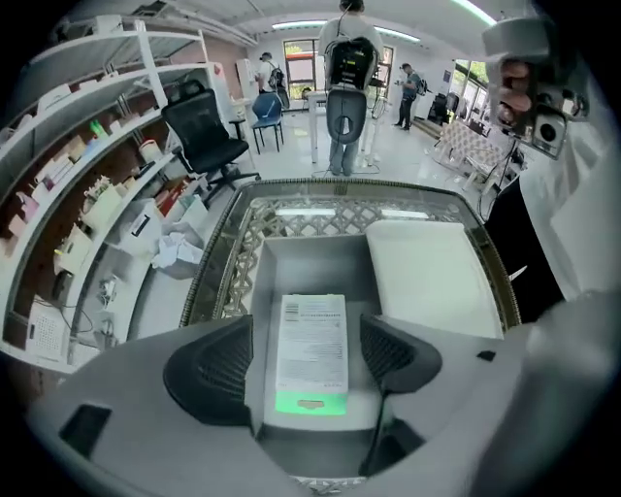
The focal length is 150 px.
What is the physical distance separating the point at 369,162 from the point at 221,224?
1837 mm

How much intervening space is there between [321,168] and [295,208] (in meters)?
1.545

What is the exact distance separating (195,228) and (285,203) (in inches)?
48.58

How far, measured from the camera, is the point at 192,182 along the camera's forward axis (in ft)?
3.895

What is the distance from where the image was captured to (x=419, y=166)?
5.359 ft

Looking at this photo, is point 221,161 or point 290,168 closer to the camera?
point 221,161

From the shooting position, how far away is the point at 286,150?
1908mm

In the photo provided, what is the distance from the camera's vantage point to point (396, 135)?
2.284m

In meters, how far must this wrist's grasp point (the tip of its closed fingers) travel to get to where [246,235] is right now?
0.230

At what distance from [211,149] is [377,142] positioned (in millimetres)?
2413

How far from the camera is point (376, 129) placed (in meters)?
1.283

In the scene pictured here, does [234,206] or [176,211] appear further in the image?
[176,211]

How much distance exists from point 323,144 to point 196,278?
8.069ft

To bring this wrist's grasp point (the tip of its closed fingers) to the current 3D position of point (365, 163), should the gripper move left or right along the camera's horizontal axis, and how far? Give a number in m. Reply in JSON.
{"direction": "right", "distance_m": 0.671}

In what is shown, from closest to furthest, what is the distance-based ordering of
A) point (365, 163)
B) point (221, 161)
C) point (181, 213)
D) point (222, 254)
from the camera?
1. point (222, 254)
2. point (221, 161)
3. point (181, 213)
4. point (365, 163)

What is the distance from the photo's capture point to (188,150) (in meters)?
0.963

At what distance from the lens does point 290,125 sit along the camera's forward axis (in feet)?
8.730

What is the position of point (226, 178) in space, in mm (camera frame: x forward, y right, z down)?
(1279, -824, -686)

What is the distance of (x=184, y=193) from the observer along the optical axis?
3.620ft

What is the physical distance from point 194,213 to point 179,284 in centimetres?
61.2

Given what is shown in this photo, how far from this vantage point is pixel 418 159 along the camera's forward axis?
1745mm

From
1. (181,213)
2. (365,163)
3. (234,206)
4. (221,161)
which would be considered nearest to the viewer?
(234,206)

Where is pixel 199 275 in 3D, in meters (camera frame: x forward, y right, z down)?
(0.210, -0.183, 0.048)

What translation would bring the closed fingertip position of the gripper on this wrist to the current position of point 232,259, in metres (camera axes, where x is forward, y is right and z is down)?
(0.142, -0.149, -0.029)

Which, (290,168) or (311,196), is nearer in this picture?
(311,196)

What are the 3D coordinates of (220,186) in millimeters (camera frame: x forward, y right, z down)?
(1312, -904, -613)
